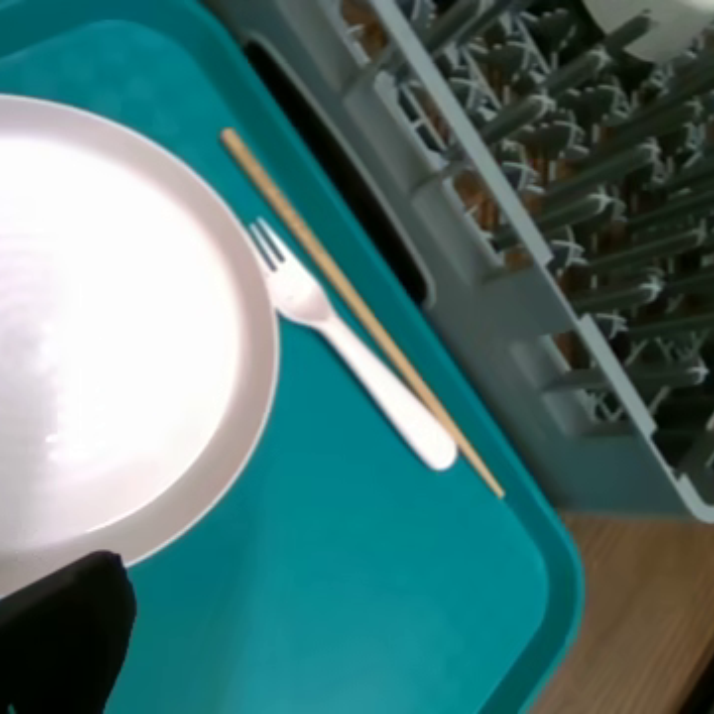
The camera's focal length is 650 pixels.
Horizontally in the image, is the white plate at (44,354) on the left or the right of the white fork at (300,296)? left
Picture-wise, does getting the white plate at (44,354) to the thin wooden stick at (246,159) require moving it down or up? up
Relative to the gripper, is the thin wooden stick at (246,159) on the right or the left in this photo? left
